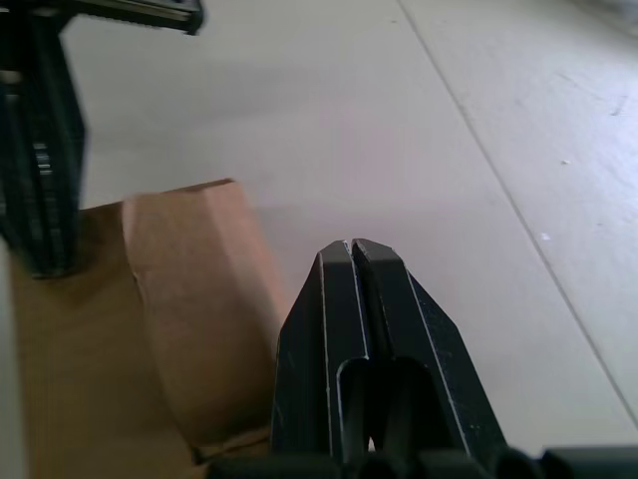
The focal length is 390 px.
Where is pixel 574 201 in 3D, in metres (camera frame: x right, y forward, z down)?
(0.156, 0.236, -0.024)

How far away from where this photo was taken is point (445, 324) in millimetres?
65

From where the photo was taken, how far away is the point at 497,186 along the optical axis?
231 millimetres

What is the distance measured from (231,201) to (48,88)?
0.193 ft

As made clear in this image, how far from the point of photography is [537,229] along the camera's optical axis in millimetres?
221

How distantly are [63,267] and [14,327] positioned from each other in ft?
0.064

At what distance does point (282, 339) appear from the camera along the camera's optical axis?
0.064m

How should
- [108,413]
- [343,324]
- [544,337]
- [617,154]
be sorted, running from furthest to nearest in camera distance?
[617,154] > [544,337] > [108,413] > [343,324]

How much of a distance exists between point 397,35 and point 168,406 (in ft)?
0.908

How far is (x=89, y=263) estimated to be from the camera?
11.0cm

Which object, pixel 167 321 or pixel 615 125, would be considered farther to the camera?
pixel 615 125

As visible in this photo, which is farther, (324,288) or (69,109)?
(69,109)

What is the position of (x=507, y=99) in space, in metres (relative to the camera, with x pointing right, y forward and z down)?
(0.131, 0.270, -0.098)

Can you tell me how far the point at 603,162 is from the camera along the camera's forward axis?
0.257 m

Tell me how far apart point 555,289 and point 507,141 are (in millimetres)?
102

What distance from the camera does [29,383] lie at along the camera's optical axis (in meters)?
0.091

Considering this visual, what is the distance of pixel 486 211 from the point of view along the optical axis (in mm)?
220

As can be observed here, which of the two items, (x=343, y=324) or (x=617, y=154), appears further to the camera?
(x=617, y=154)

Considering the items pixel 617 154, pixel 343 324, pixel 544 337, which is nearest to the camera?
pixel 343 324

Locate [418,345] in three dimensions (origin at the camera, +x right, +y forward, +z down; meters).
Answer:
(0.015, 0.061, 0.017)

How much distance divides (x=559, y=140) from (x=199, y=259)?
260mm

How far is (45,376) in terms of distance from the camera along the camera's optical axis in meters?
0.093

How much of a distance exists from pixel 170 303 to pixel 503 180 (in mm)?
209
